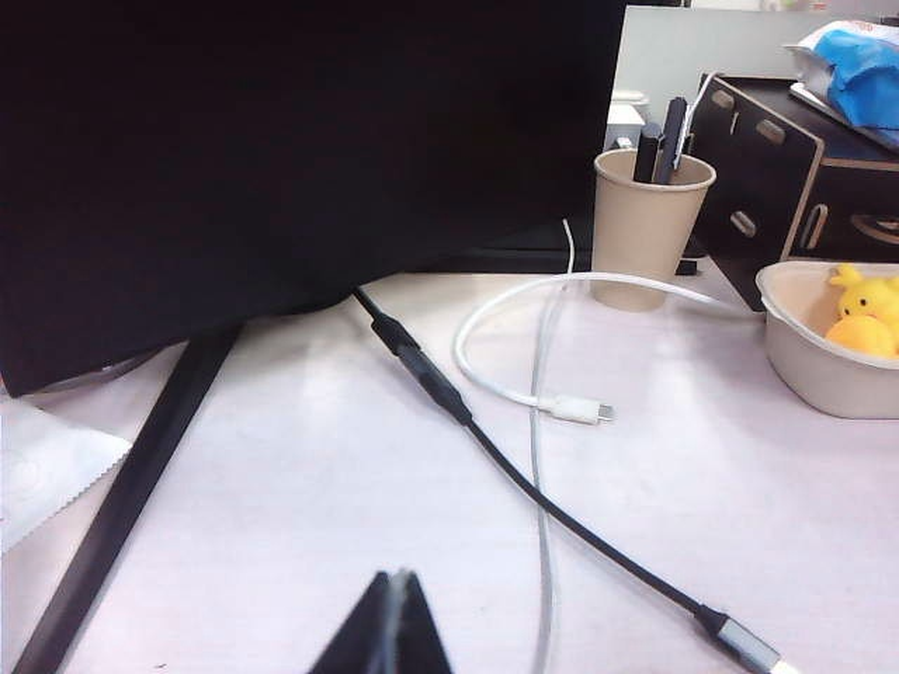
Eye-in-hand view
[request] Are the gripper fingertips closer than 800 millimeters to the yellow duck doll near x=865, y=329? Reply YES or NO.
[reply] YES
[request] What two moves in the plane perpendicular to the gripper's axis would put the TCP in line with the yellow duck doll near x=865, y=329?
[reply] 225 millimeters right / 84 millimeters down
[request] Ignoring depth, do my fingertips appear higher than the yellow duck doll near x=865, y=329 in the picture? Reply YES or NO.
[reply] NO
